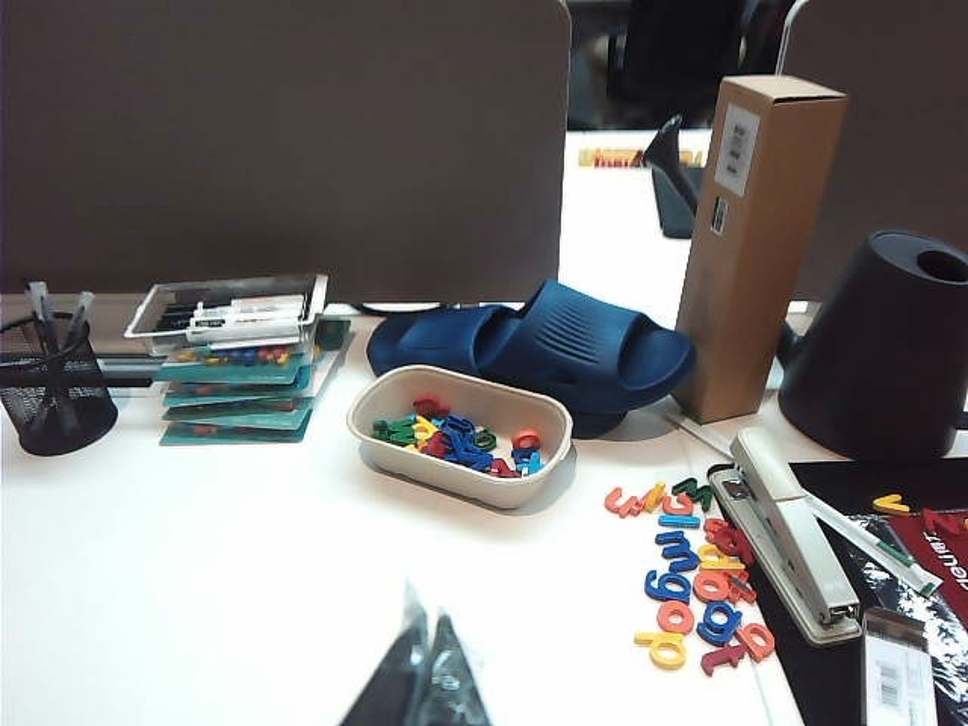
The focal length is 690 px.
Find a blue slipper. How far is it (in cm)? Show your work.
Pixel: (577, 348)
Edges: (520, 387), (553, 280)
Span in pixels = sqrt((553 - 520)**2 + (387 - 280)**2) = 112 px
Actual span ~ 10.2 cm
Distance from the camera = focal length * actual span / span in pixels = 690 * 10.2 / 112 = 62.8 cm
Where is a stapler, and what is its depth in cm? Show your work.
Pixel: (758, 490)
Edges: (758, 557), (816, 523)
Span in pixels = sqrt((816 - 758)**2 + (557 - 523)**2) = 67 px
Actual span ~ 5.1 cm
Distance from the camera = focal length * actual span / span in pixels = 690 * 5.1 / 67 = 52.5 cm
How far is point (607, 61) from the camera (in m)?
3.309
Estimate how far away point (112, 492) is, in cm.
58.3
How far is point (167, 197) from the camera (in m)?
0.711
